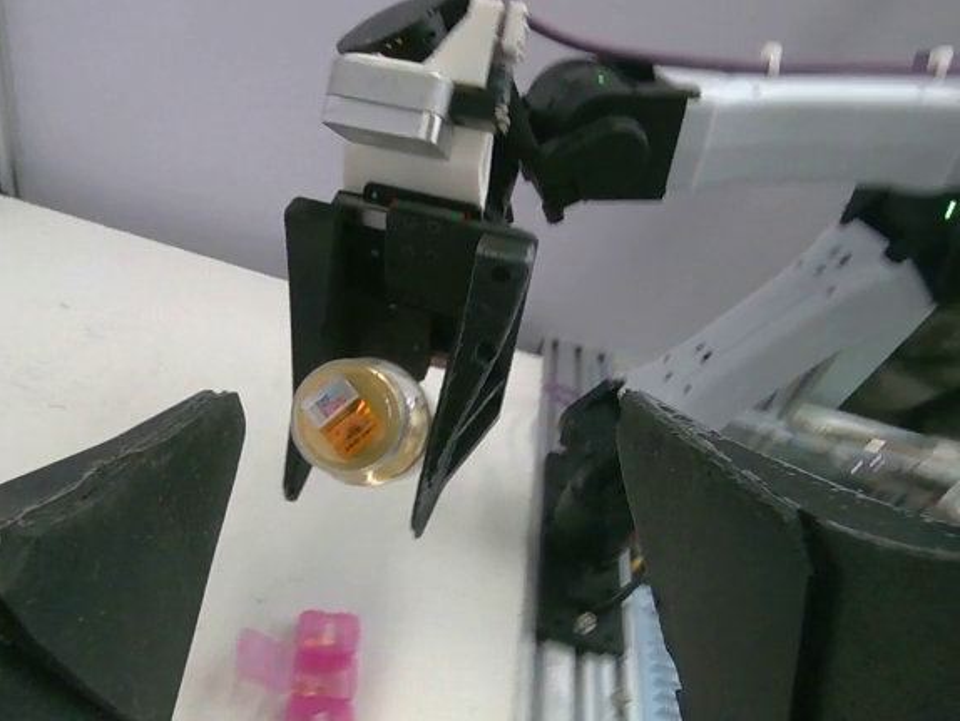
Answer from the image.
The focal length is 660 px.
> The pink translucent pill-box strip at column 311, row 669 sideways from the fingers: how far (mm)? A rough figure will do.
70 millimetres left
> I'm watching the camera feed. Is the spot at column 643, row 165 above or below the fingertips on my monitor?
above
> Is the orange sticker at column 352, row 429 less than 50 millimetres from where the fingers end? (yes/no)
no
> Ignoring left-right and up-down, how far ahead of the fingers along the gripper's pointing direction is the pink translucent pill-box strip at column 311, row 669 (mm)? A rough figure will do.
10 millimetres
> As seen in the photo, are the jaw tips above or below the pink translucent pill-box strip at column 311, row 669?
above
